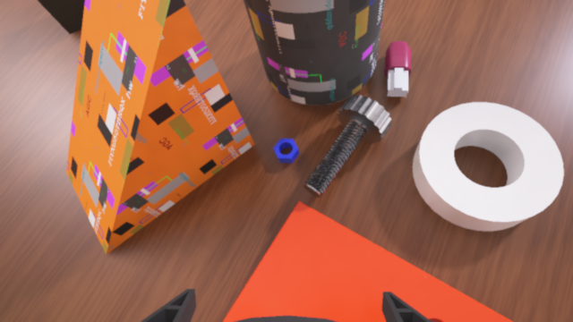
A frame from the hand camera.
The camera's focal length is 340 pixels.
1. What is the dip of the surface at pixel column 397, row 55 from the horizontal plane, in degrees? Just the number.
2
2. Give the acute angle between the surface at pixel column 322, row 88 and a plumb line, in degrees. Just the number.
0
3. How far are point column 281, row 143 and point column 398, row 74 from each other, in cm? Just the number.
8.1
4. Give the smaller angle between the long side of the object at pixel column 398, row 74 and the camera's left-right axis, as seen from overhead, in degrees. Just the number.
82
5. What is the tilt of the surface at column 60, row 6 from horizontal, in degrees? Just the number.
90
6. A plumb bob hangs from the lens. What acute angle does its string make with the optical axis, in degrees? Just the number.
26
